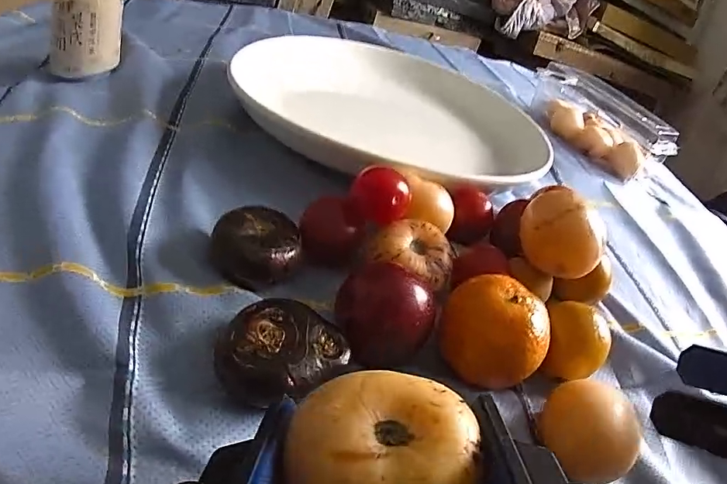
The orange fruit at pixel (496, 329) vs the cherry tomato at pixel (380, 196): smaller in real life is the cherry tomato.
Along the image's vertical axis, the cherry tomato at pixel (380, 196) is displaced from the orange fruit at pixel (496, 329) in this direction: up.
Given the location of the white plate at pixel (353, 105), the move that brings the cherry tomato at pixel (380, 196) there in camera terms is 2.3 centimetres left, 10.9 centimetres up and 16.5 centimetres forward.
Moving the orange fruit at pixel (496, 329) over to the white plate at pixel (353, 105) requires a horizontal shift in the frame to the left.
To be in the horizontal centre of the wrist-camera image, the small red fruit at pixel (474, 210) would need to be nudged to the left.
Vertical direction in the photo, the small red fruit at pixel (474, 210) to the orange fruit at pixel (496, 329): down.
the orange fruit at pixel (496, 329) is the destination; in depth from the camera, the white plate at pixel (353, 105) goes closer
